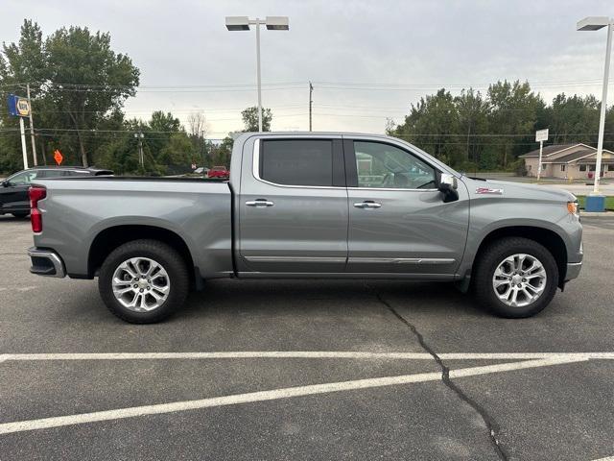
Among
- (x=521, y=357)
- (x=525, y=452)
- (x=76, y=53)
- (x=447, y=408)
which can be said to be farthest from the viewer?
(x=76, y=53)

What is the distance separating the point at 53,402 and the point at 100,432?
0.58 m

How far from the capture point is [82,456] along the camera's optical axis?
2449mm

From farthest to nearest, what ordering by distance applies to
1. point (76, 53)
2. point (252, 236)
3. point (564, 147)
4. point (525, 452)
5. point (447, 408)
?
point (564, 147) > point (76, 53) > point (252, 236) > point (447, 408) > point (525, 452)

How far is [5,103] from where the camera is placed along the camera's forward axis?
56.2 metres

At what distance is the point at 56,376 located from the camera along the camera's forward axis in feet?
11.1

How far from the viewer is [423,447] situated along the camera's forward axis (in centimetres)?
255

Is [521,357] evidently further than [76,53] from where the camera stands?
No

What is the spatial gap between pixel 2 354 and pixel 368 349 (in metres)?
3.14

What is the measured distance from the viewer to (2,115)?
57156mm

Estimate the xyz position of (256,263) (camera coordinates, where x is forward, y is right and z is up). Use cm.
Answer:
(450, -51, -34)

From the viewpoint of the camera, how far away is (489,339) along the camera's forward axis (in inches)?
163

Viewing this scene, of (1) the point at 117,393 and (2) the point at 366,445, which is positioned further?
(1) the point at 117,393

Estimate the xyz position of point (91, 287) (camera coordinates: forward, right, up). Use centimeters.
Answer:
(594, -288, -76)

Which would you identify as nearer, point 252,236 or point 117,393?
point 117,393

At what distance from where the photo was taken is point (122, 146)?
178 ft

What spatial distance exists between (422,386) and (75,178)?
3863 millimetres

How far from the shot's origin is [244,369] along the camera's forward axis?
3.52m

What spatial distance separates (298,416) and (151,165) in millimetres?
62729

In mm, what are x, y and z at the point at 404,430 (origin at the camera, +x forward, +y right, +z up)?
(2709, 595, -1221)

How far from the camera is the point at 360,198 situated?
14.5 ft

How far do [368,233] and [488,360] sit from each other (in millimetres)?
1568

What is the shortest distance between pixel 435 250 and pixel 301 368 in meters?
1.87
